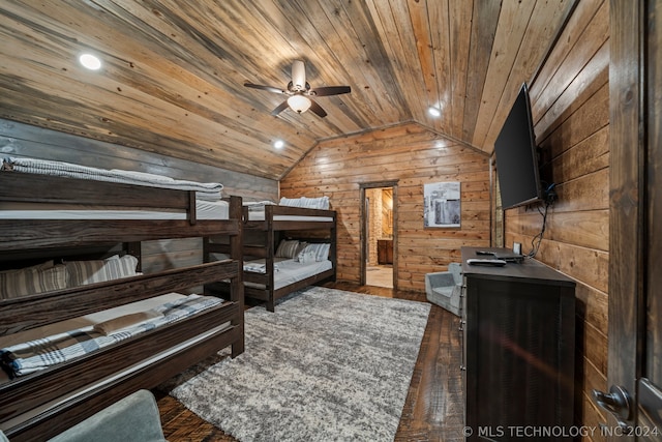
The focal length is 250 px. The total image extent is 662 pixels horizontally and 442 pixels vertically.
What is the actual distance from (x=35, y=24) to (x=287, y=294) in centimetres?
350

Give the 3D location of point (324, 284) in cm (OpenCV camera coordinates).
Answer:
(-13, 123, 484)

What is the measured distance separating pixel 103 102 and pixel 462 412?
4.12m

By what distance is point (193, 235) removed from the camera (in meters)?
1.87

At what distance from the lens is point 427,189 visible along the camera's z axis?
4.17 metres

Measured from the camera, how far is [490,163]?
12.2ft

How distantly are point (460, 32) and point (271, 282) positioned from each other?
3.14m

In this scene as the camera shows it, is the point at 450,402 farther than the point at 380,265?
No

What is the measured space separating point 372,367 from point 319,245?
292 centimetres

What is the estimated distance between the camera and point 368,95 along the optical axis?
10.8 ft

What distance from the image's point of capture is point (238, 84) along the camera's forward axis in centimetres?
294

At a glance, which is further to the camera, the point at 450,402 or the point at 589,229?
the point at 450,402

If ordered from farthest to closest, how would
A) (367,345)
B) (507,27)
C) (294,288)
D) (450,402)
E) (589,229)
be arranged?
1. (294,288)
2. (367,345)
3. (450,402)
4. (507,27)
5. (589,229)

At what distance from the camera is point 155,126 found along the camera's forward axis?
304 centimetres

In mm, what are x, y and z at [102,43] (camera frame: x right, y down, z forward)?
(-1915, -1485, 2090)

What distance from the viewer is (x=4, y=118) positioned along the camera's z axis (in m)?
2.24

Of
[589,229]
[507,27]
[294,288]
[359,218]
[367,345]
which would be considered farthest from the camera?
[359,218]

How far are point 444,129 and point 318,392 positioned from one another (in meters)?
3.78

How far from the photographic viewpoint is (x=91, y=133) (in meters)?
2.73

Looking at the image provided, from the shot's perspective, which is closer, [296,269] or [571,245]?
[571,245]

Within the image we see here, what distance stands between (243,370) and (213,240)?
8.73 feet

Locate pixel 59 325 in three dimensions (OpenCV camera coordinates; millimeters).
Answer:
(-1958, 754, 1795)

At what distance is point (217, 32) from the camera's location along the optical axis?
2164 millimetres
